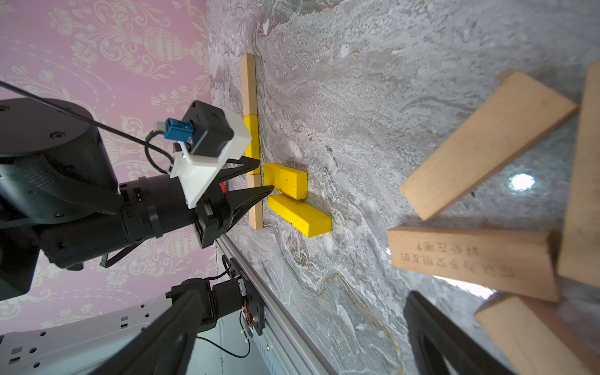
Prompt: Under 8 cm from the camera, point (364,221)? (Y/N)
Response: N

Prompt: Given point (507,173) and point (279,190), return the one closer to the camera.
Response: point (507,173)

Prompt: distance from camera to point (298,138)?
Response: 25.6 cm

Prompt: Say the depth of point (323,103).
Response: 21.3 cm

Prompt: Could you estimate how far point (317,246) is from the camera?
Response: 24.1 cm

Prompt: how far apart point (323,103) and point (298,138)
Response: 5.5 cm

Prompt: Give me the depth of point (154,73).
Response: 58.9 cm

